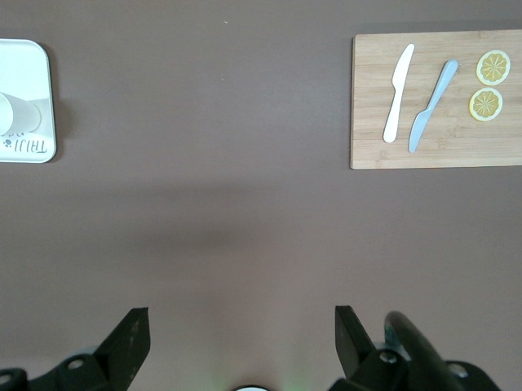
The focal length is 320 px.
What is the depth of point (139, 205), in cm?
62.4
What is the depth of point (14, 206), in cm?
62.6
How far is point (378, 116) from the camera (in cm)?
58.0
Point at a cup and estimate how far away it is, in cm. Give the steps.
Location: (20, 117)
Edge pixels: (20, 98), (20, 132)
Apparent span = 132 - 98 = 34 px
Physical span ≈ 5.9 cm
Distance from the camera = focal length · physical span / apparent span = 320 · 5.9 / 34 = 55.5 cm
